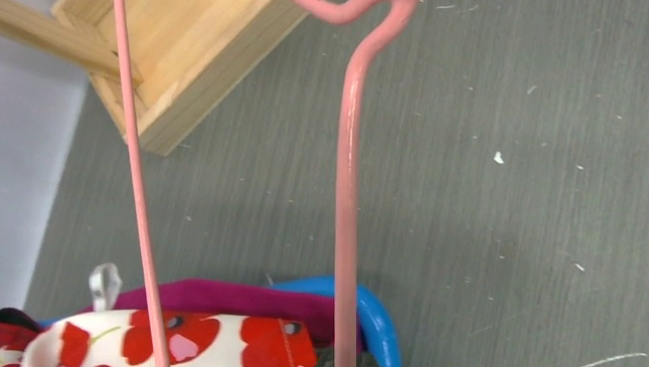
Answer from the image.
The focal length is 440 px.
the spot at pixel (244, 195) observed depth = 17.2in
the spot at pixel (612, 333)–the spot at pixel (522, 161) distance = 5.9in
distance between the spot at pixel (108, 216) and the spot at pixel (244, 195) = 5.9in
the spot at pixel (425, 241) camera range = 14.8in
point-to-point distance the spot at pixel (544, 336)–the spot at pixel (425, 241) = 4.8in
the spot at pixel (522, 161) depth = 13.4in
